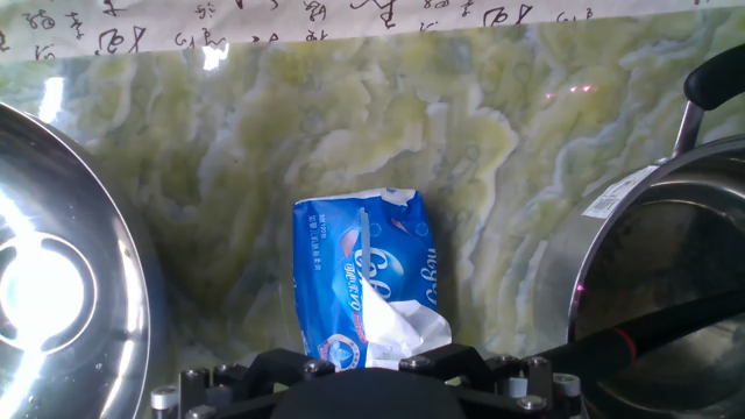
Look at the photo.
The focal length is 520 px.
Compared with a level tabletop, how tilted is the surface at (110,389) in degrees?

59 deg

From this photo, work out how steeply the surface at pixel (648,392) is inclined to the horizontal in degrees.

27 deg

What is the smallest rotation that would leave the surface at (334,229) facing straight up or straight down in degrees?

14 deg

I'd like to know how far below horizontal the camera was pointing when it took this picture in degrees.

89 deg

